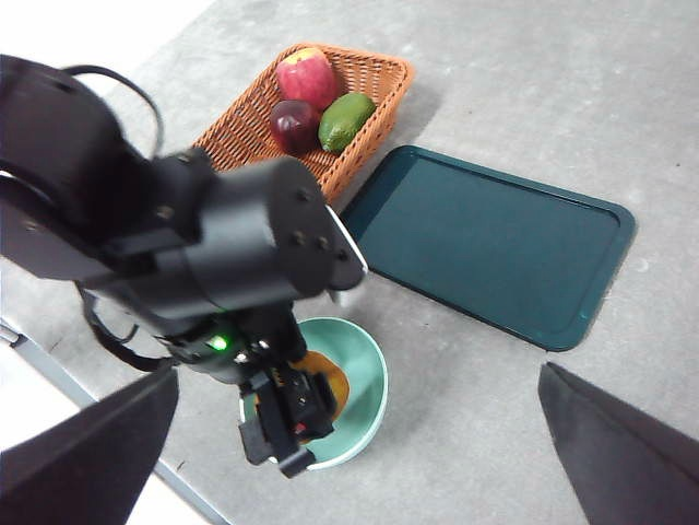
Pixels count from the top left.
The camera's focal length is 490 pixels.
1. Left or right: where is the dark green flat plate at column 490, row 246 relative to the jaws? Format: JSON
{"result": "right"}
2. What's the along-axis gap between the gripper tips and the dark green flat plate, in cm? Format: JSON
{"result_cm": 34.3}
